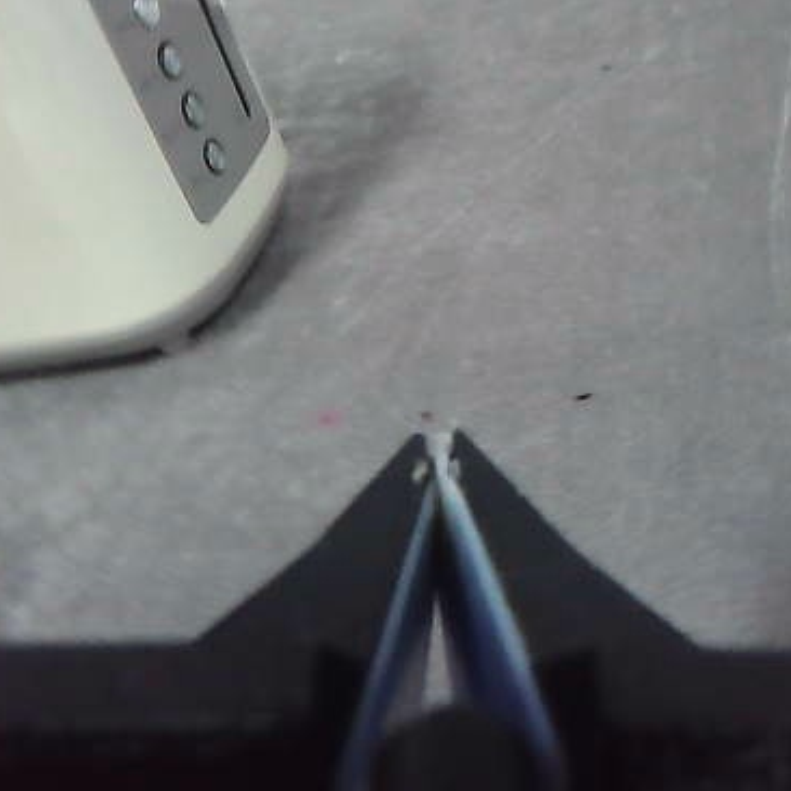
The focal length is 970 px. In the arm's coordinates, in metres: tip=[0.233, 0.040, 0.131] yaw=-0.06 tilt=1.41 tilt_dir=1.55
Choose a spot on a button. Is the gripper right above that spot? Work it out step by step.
Button: at (171, 61)
Where the gripper would land: below the picture
Error right in the picture ≈ -0.105 m
Error up in the picture ≈ 0.262 m
Picture right, in the arm's axes = (cos(yaw), sin(yaw)) = (cos(-0.06), sin(-0.06)) = (0.998, -0.060)
Picture up, in the arm's axes = (-sin(yaw), cos(yaw)) = (0.060, 0.998)
Move = error right * picture right + error up * picture up = -0.105 * (0.998, -0.060) + 0.262 * (0.060, 0.998) = (-0.089, 0.268) m
Target = tip + move = (0.233, 0.040) + (-0.089, 0.268) = (0.144, 0.308) m
Length of the move = sqrt((-0.089)^2 + 0.268^2) = 0.282 m
Lined up (within 0.02 m)? 0.282 >= 0.02, so no
